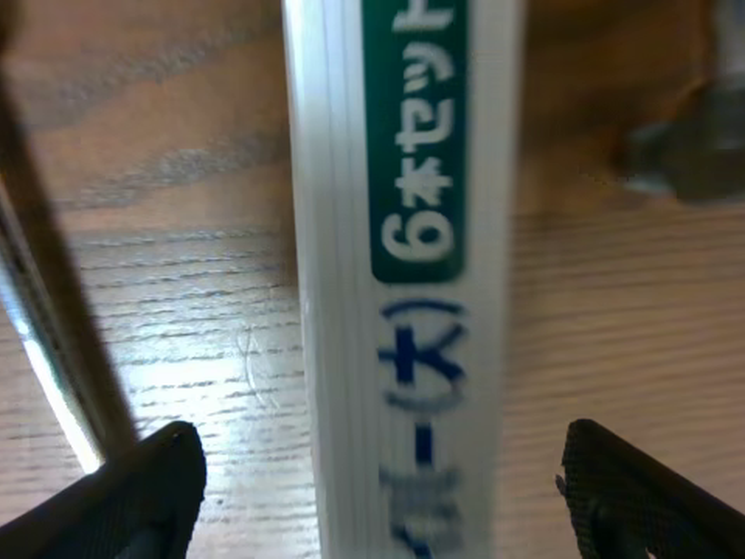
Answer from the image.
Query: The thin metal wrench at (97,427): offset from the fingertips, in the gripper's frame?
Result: left 75 mm, down 22 mm, forward 34 mm
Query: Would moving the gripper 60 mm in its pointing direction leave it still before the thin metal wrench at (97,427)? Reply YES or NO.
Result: NO
